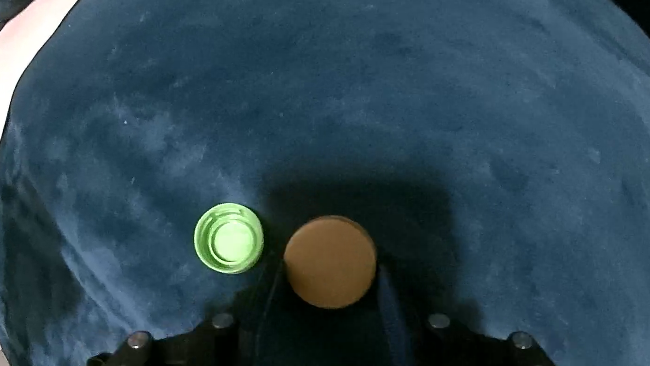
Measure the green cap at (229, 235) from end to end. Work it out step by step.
Physical size ≈ 3.1 cm
Edges: (229, 202), (229, 274)
Apparent size = 274 − 202 = 72 px
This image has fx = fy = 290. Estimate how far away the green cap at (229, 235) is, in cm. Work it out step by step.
Distance from the camera = focal length × physical size ÷ apparent size = 290 × 3.1 ÷ 72 = 12.5 cm
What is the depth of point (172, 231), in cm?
12.7
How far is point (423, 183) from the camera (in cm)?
12.9
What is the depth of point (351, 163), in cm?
13.2
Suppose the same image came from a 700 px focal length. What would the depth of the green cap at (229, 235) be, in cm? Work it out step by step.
Distance from the camera = focal length × physical size ÷ apparent size = 700 × 3.1 ÷ 72 = 30.1 cm
